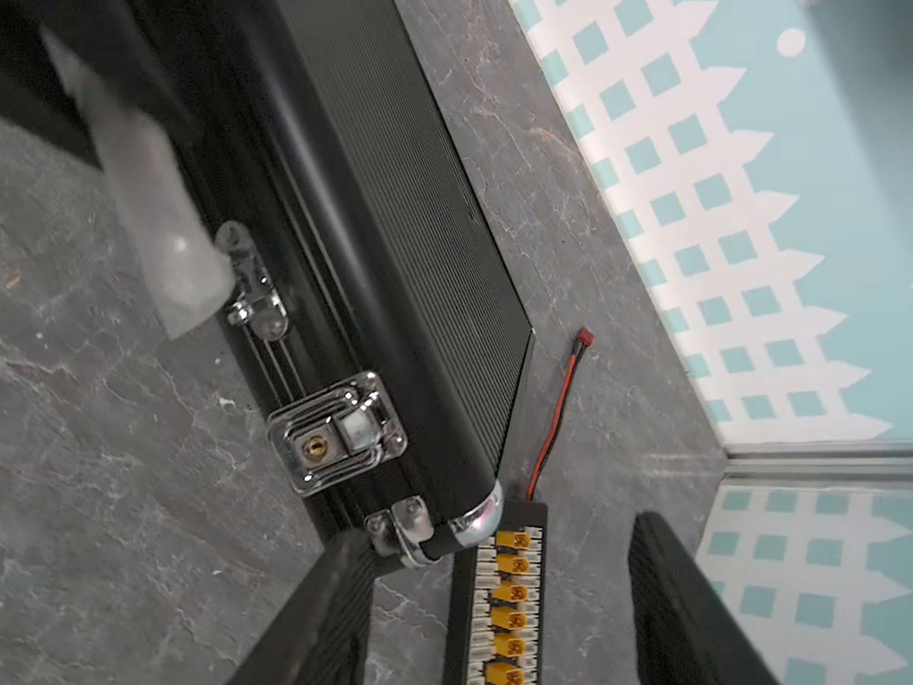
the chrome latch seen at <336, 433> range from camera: 15.7 centimetres.
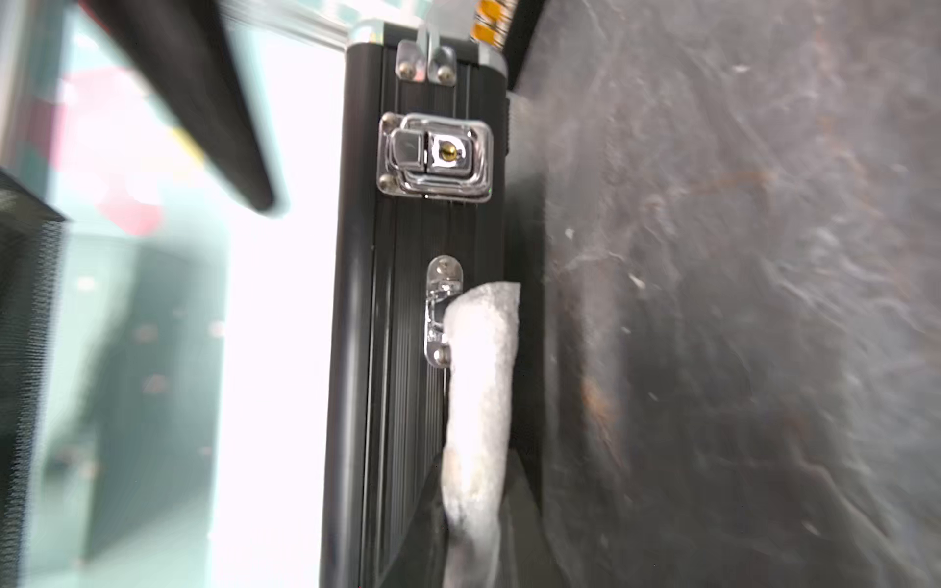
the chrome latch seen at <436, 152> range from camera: 11.2 centimetres.
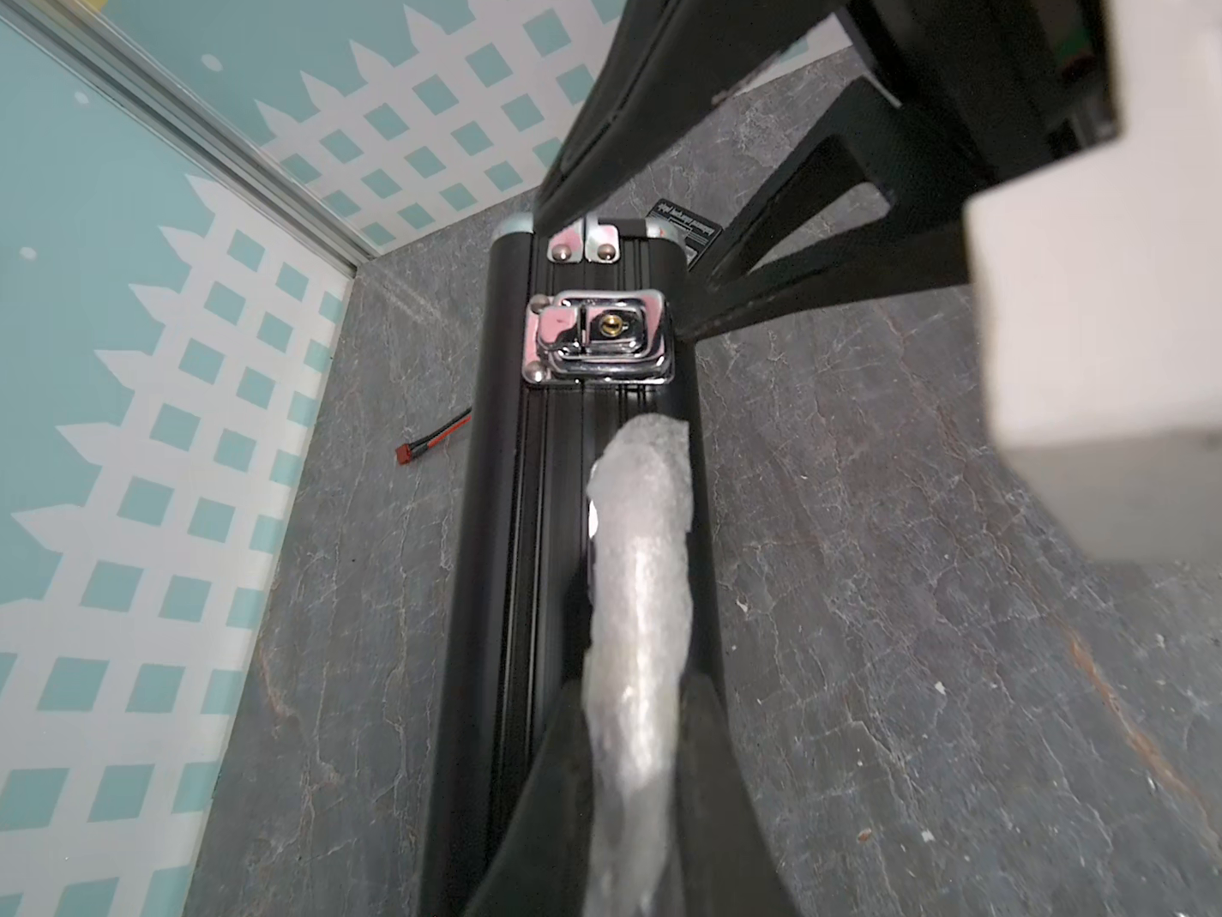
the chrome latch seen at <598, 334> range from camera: 15.0 centimetres.
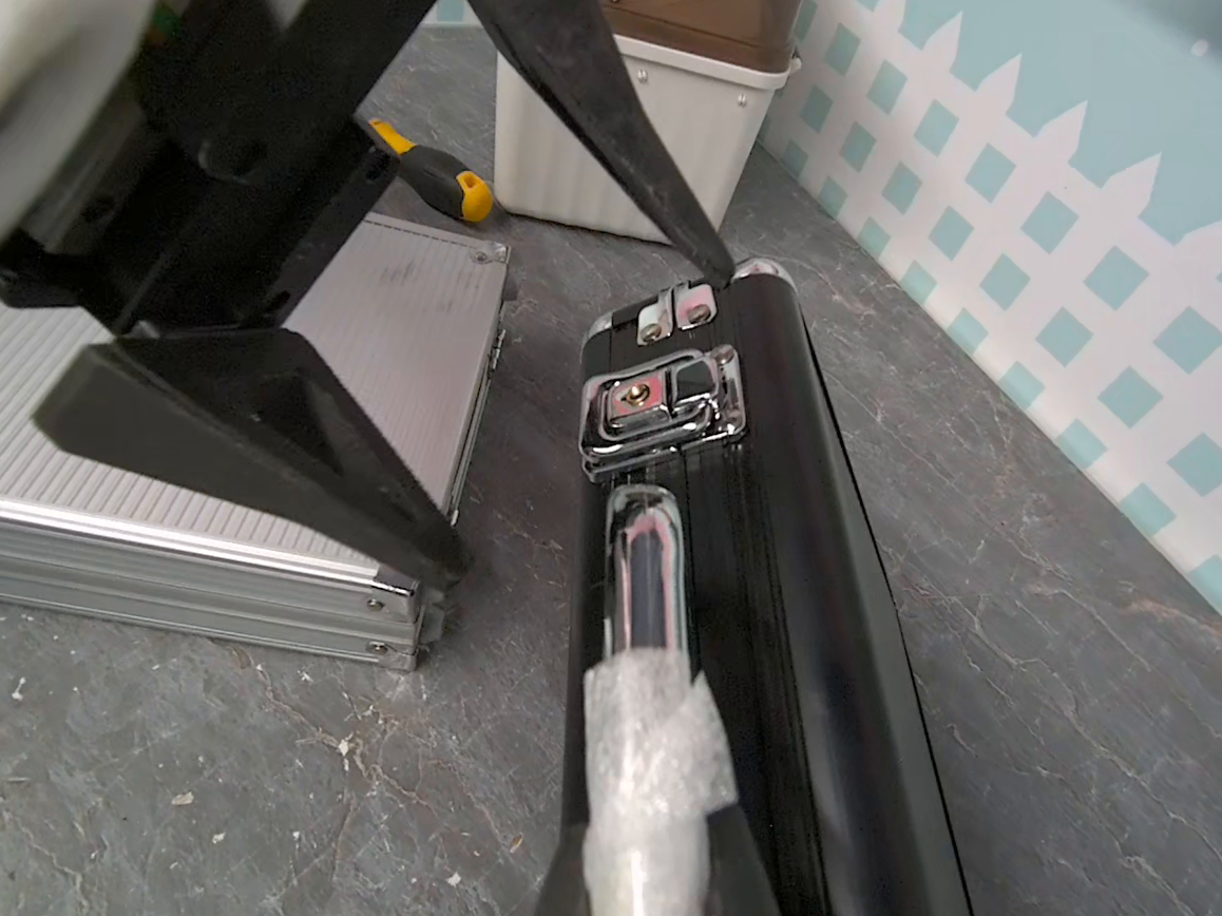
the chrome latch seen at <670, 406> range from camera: 16.9 centimetres.
